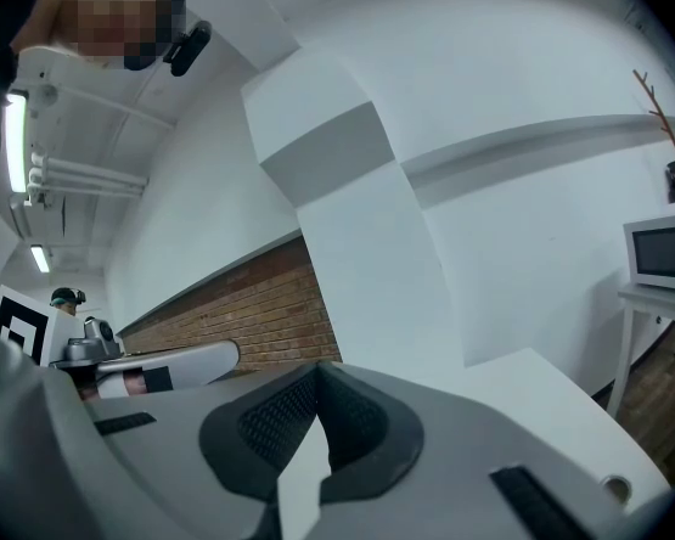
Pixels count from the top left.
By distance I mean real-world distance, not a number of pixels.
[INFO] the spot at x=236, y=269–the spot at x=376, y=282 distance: 82.7cm
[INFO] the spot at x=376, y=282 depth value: 57.2cm
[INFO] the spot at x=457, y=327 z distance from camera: 49.6cm
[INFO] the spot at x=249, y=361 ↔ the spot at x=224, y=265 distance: 61.9cm
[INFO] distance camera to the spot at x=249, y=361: 99.6cm
